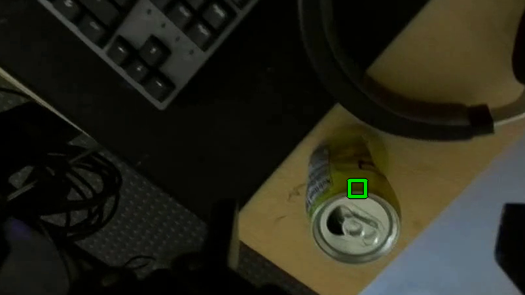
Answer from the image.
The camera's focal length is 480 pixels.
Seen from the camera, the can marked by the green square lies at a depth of 28.9 cm.
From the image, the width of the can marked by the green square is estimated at 5.5 cm.
